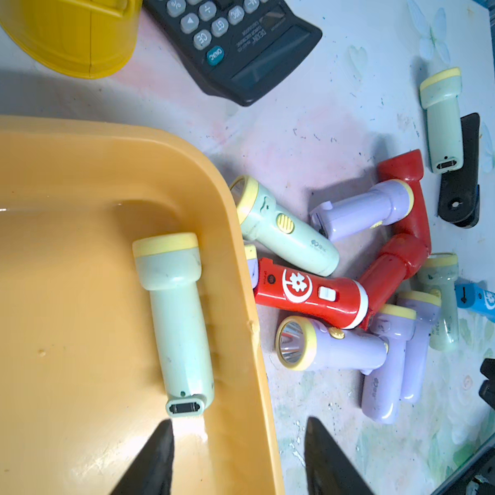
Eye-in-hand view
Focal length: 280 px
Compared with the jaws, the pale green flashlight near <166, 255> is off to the left.
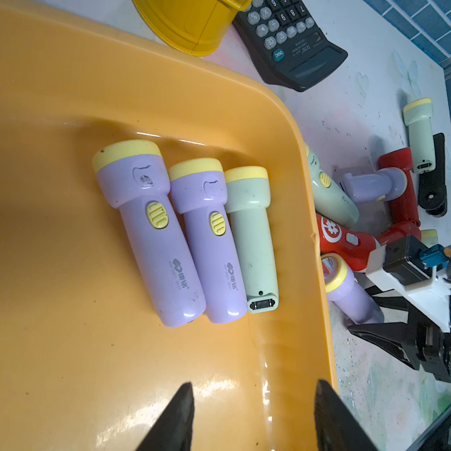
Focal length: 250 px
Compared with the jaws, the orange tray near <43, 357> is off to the left.
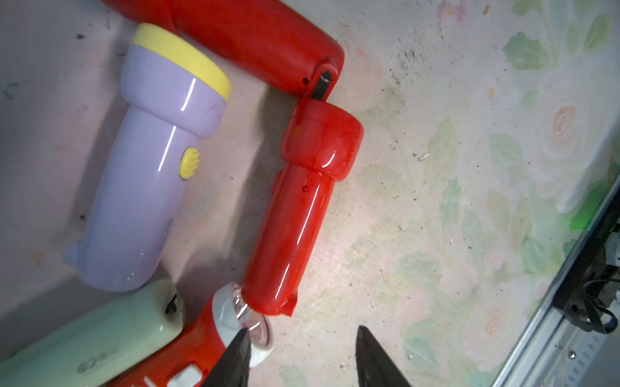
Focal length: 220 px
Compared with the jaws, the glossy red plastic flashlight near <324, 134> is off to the right.
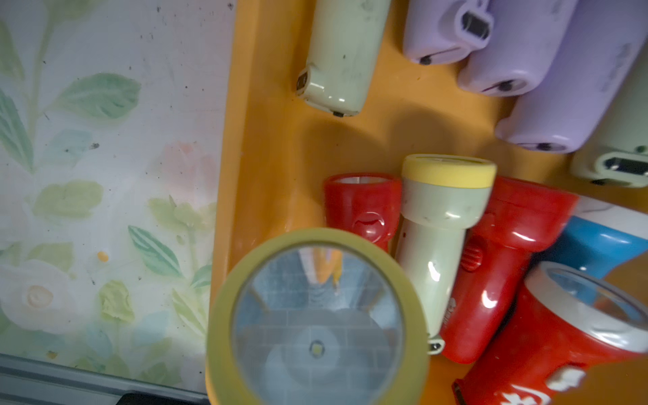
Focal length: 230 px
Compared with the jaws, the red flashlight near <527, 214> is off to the right.
